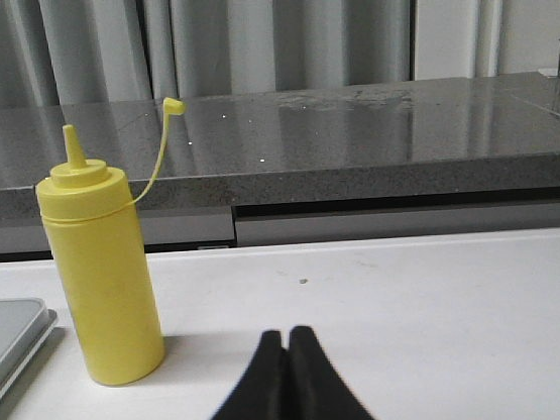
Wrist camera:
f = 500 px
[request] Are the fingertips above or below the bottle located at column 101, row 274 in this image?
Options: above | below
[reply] below
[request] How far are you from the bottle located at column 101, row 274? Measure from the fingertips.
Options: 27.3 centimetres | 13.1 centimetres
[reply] 27.3 centimetres
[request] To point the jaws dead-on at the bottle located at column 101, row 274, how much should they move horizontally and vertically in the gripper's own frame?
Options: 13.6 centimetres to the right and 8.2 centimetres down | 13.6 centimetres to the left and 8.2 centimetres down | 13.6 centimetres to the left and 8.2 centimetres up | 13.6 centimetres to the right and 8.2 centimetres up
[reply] 13.6 centimetres to the left and 8.2 centimetres down
